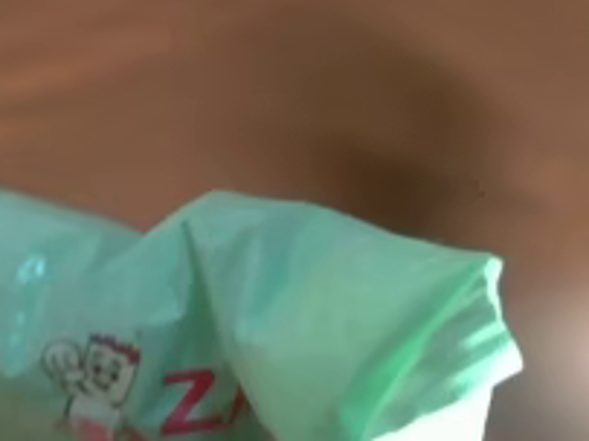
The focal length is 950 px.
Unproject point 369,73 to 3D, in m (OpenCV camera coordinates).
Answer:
(0.045, -0.086, 0.552)

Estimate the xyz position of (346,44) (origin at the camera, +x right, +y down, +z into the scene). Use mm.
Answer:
(31, -102, 547)

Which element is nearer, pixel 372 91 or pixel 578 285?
pixel 372 91

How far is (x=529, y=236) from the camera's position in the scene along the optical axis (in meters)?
0.598

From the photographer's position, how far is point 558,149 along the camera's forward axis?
2.122 ft

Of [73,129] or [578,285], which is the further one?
[578,285]

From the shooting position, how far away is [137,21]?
464mm

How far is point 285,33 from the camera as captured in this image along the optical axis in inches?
20.50

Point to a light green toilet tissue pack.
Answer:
(76, 410)

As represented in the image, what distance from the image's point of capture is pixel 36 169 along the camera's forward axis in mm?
411

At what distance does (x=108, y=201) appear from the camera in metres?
0.428

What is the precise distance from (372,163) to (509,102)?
5.71 inches

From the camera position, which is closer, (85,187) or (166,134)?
(85,187)

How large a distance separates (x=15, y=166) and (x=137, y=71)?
0.268ft

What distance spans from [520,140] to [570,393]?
0.168 m

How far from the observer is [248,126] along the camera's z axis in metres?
0.487

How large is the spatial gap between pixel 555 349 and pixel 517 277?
0.051 metres

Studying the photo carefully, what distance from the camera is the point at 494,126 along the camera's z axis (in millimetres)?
610
